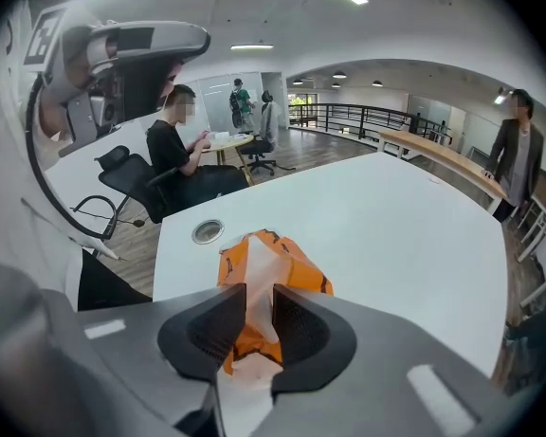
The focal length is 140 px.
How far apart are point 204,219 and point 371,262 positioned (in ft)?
1.138

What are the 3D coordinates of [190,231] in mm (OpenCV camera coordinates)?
(-185, 31, 289)

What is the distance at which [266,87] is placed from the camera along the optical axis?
3.736 m

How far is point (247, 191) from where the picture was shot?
387 millimetres

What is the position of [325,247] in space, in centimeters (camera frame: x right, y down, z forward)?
(9.0, 5.0, 23.5)

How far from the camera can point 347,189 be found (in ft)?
1.131

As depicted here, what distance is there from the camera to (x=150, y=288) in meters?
0.956

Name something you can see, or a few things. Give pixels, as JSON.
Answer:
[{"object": "white tissue", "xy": [261, 263]}, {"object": "orange tissue pack", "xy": [299, 269]}]

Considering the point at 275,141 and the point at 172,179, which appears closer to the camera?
the point at 172,179

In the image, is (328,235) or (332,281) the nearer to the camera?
(332,281)

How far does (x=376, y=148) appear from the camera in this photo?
266.0 centimetres

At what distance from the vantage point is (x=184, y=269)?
220mm

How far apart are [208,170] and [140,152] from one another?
11.452ft

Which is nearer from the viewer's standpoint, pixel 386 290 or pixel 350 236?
pixel 386 290

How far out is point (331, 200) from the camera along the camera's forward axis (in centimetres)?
32.0

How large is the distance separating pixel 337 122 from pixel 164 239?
16.069 feet

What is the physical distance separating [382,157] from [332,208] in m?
0.402

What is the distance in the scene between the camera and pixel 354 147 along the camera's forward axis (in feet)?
8.996
